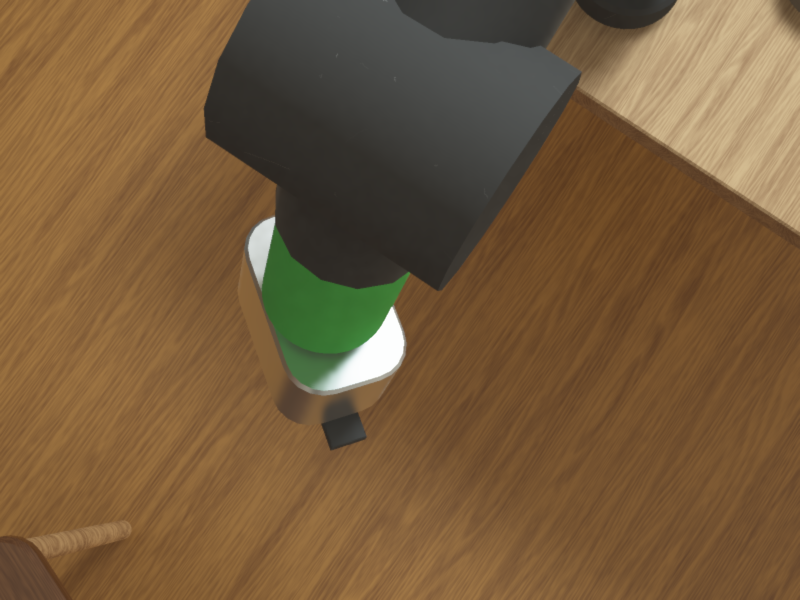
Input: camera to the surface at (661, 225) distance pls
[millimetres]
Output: 1659 millimetres
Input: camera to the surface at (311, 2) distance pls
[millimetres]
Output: 284 millimetres
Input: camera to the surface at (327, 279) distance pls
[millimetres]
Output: 368 millimetres
